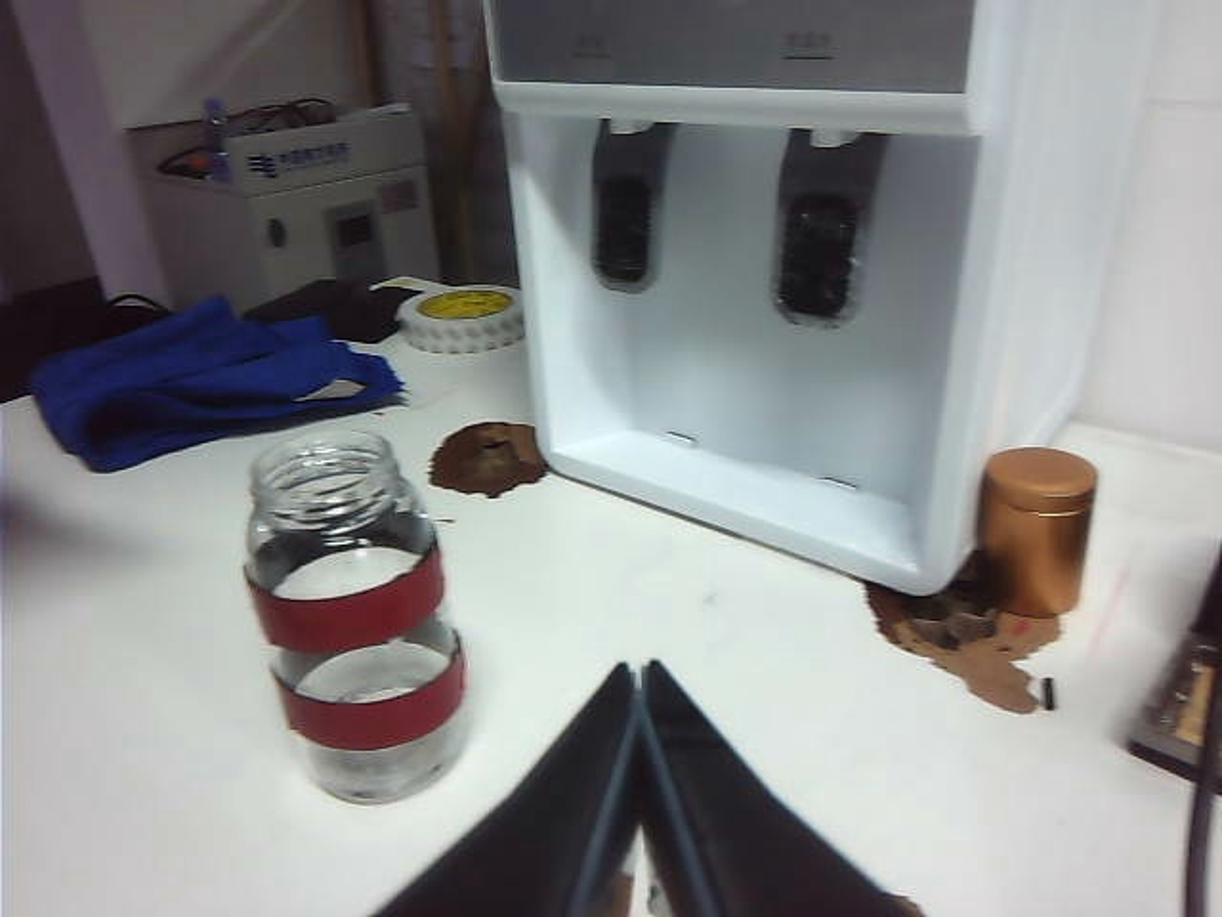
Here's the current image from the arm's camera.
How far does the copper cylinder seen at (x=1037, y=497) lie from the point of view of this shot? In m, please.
~0.380 m

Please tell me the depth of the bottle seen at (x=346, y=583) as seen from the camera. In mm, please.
~279 mm

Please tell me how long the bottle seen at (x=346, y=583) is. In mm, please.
~135 mm

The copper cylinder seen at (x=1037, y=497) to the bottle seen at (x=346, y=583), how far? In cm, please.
~28.9 cm

